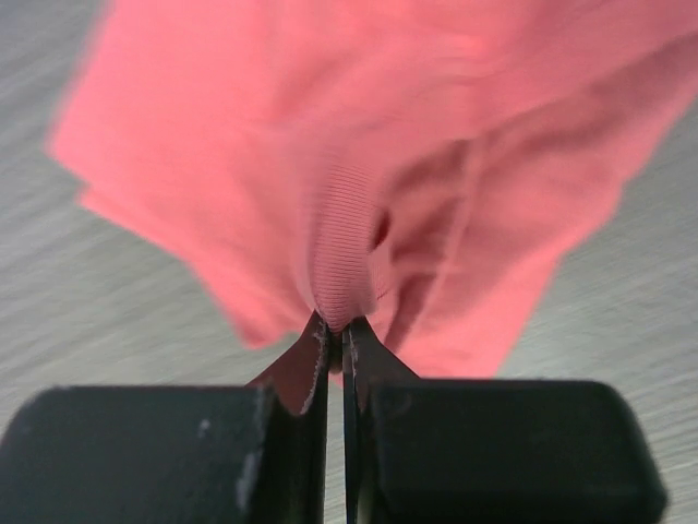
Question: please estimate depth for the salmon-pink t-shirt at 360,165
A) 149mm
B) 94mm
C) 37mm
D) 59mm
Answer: A)

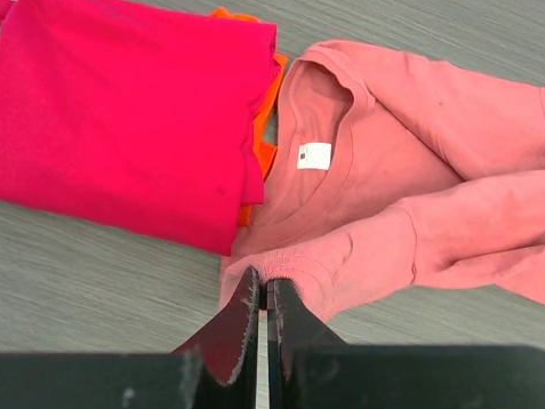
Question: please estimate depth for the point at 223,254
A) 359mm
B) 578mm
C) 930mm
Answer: A)

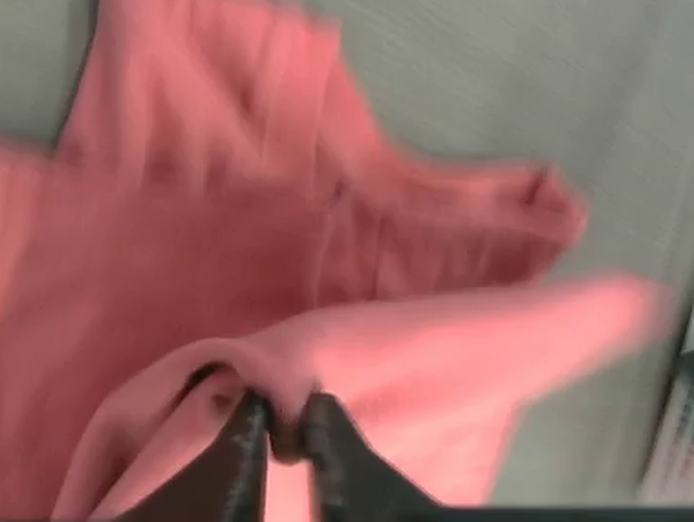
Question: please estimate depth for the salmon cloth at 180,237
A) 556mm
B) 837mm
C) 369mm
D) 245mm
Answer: D)

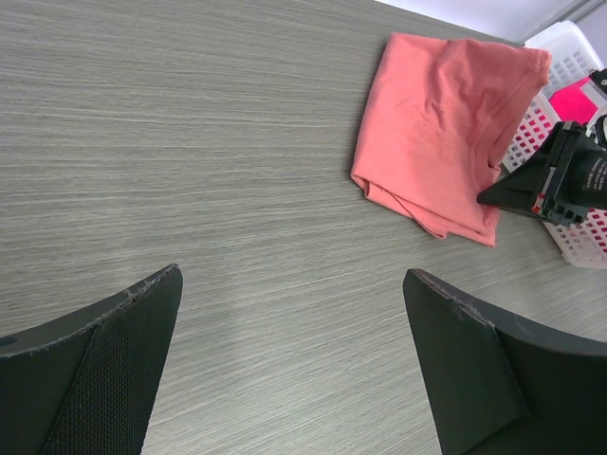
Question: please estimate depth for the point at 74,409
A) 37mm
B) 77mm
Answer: B)

